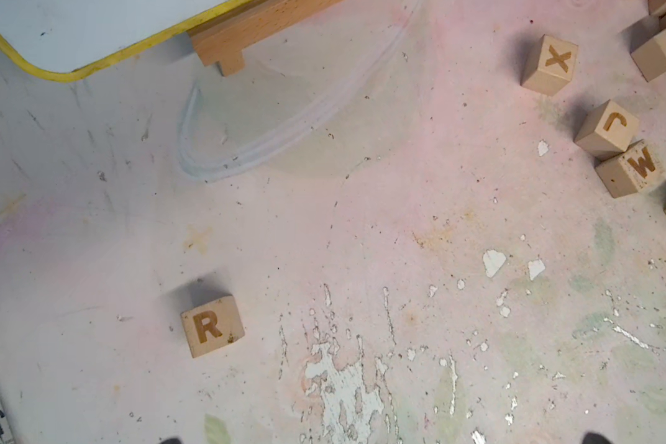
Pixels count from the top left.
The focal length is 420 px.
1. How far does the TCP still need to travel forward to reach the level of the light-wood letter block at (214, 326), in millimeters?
153 millimeters.
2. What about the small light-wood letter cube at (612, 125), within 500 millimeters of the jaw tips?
Yes.
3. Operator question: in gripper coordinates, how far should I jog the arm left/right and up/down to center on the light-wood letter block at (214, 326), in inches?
Left by 4 inches and down by 4 inches.
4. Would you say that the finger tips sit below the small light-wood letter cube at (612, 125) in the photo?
Yes.
